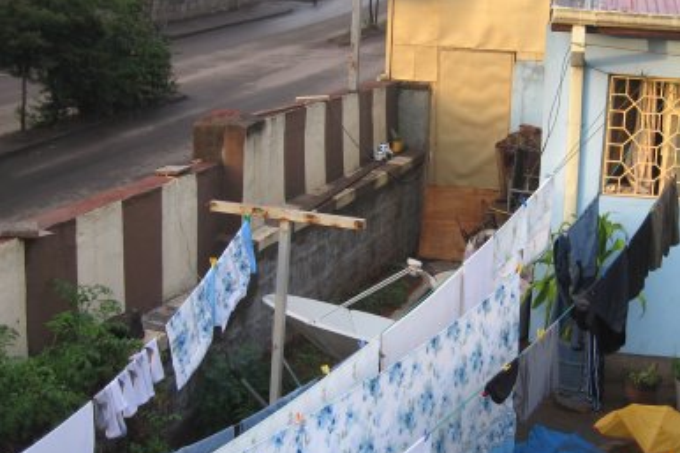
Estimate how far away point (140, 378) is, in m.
6.398
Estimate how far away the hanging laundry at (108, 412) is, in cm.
619.1
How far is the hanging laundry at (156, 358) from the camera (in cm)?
647.7
